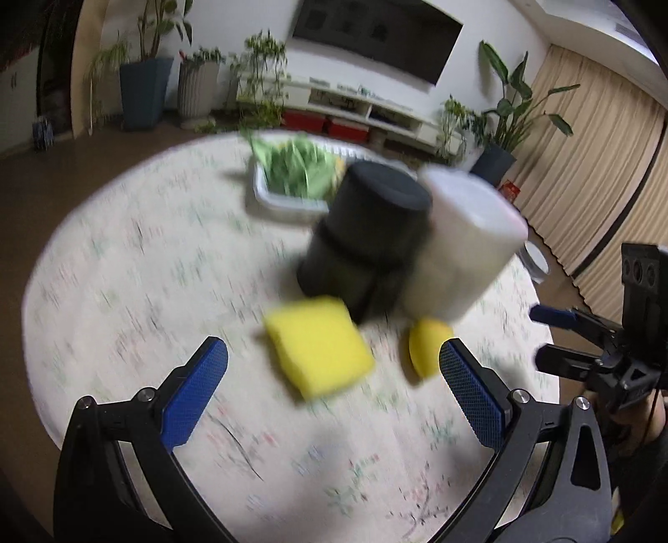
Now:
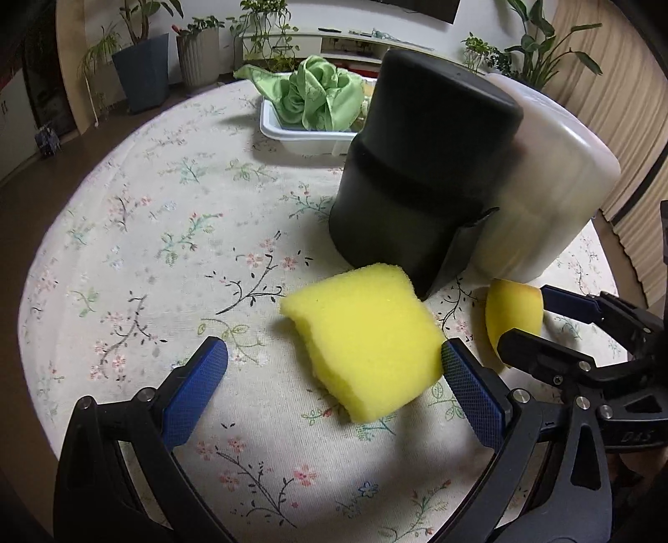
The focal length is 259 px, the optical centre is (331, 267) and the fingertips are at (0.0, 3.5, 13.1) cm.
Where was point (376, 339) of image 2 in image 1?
[322, 345]
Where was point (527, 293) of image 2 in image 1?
[438, 330]
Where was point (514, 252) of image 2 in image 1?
[429, 299]
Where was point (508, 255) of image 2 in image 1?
[425, 301]
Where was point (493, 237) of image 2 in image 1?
[413, 287]
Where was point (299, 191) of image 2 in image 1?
[278, 244]
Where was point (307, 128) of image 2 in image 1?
[287, 194]
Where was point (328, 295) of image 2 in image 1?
[294, 316]
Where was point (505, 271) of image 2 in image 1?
[424, 312]
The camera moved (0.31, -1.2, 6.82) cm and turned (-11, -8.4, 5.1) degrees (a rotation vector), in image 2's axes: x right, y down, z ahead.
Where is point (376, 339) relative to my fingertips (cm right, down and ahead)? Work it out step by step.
Same point in image 1: (322, 345)
Lens distortion: small
Corrected for the turn = (322, 345) rotated by (11, 8.4, -5.1) degrees = (364, 292)
Disparity in y = 292 - 339 = -47 px
Pixels from centre = 292 - 267 = 25 px
Depth = (focal length * move down - pixels from centre * move ahead) / disparity = (259 * (-1.2) - 25 * 6.82) / (-47) = (-310.8 - 170.5) / (-47) = -481.3 / (-47) = 10.2 cm
Right of the camera: about 1.8 cm
Down from the camera: about 3.0 cm
From the fingertips = (right, down, depth) - fingertips = (1.8, 3.0, 10.2) - (0.0, 3.5, 13.1) = (1.8, -0.5, -2.9) cm
If I closed now, would that point be between the fingertips? maybe
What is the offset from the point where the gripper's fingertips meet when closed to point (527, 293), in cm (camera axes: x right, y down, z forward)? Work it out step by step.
Same point in image 1: (438, 330)
Lens distortion: too large to triangulate
Depth: about 11.8 cm
Right of the camera: about 11.3 cm
Down from the camera: about 1.6 cm
From the fingertips = (right, down, depth) - fingertips = (11.3, 1.6, 11.8) - (0.0, 3.5, 13.1) = (11.3, -1.9, -1.3) cm
If I closed now, would that point be between the fingertips? no
